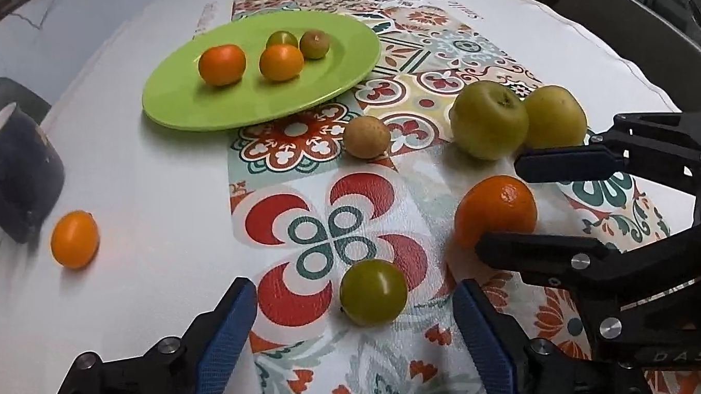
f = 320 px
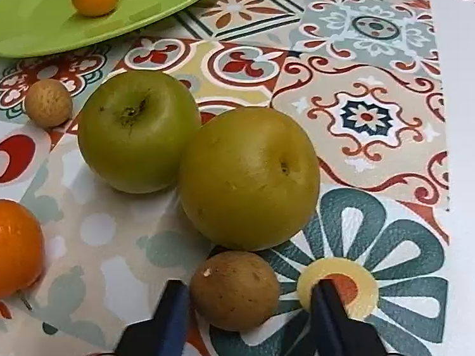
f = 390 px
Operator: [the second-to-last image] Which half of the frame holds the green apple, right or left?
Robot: Right.
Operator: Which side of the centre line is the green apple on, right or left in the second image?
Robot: Left.
